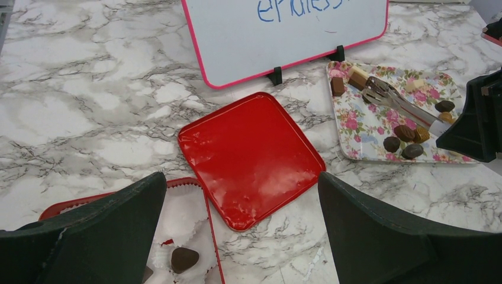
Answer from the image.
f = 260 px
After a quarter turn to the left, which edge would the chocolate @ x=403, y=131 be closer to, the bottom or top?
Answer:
top
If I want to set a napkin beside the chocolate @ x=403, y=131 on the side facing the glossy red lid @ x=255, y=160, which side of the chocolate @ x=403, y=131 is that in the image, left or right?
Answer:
left
